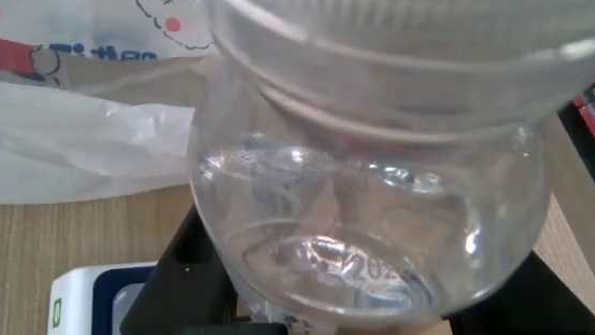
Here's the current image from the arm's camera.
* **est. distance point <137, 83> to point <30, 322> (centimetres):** 21.7
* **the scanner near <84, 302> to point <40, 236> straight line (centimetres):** 8.2
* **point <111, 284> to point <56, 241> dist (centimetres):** 7.7
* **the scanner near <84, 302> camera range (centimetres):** 21.2
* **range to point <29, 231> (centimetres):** 25.5
